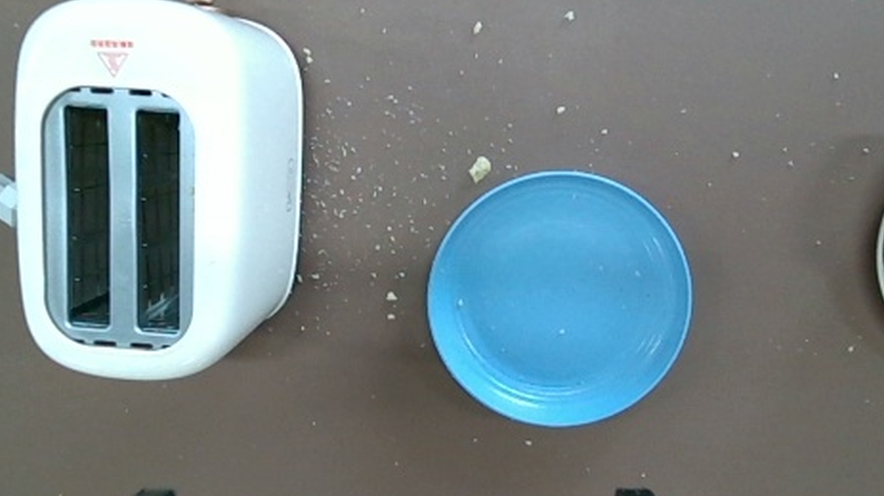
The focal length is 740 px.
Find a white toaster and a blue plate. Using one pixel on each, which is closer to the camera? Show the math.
White toaster: pixel (153, 203), depth ≈ 43.9 cm
Blue plate: pixel (560, 294), depth ≈ 57.6 cm
Compare the depths: 43.9 < 57.6
Closer to the camera: white toaster
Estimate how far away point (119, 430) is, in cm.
61.4
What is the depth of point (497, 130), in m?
0.563
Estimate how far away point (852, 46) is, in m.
0.544
